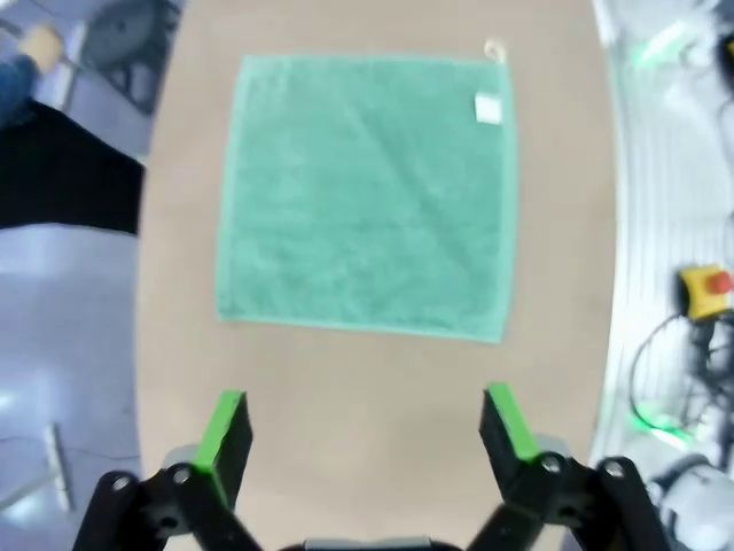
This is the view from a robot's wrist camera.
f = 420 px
(1) Estimate, in the real 3D scene, the distance from point (430, 458) to point (716, 193).
A. 95.3 in
B. 50.6 in
C. 14.3 in
D. 26.9 in
Solution: D.
(2) Need to know how much deeper point (60, 263) is than point (410, 30).
A. 39.5 in
B. 74.6 in
Solution: A.
(3) Compare the depth of point (430, 458) and point (716, 193). Which is farther?
A. point (716, 193)
B. point (430, 458)
Solution: A.
(4) What depth does the camera see point (474, 63) at?
A. 37.0 in
B. 17.7 in
Solution: B.
